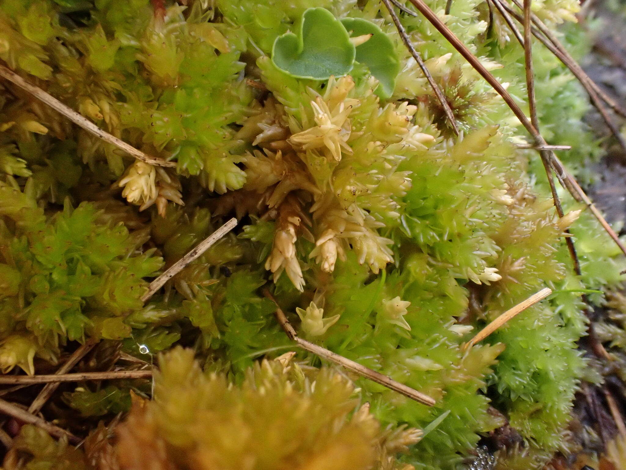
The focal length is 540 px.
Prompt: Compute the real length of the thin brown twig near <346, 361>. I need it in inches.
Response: It's about 1.3 inches long.

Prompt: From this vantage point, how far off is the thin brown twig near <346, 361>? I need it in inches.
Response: About 3.3 inches.

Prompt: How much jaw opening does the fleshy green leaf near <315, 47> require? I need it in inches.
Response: I'd estimate 0.5 inches.

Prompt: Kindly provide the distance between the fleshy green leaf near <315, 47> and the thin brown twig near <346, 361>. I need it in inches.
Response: I'd say 2.0 inches.

